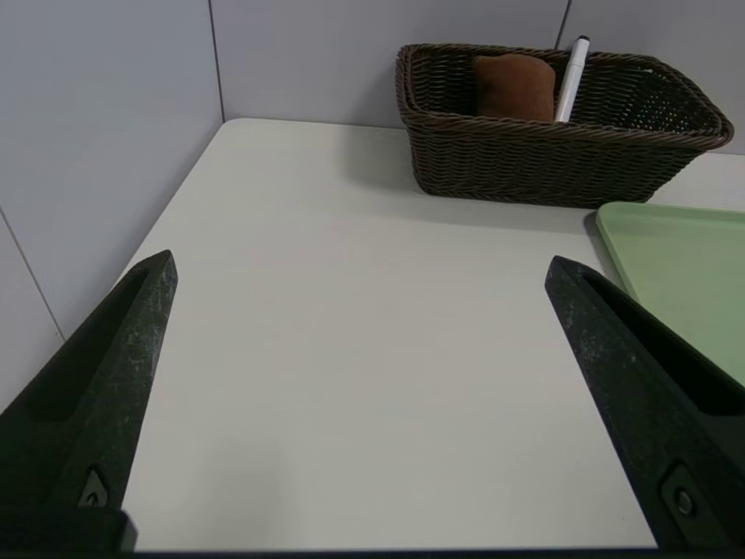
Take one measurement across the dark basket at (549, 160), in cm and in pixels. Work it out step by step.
True size ≈ 28.1 cm
Edge pixels: (402, 118), (731, 138)
Size in pixels = √((731 - 402)² + (138 - 118)²) = 330 px
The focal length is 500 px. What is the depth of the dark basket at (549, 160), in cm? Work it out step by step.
Depth = focal length · true size / size in pixels = 500 · 28.1 / 330 = 42.6 cm
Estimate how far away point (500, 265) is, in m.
0.442
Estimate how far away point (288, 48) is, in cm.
60.7
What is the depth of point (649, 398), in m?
0.084
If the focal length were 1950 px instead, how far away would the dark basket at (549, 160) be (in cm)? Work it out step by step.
Depth = focal length · true size / size in pixels = 1950 · 28.1 / 330 = 166.0 cm
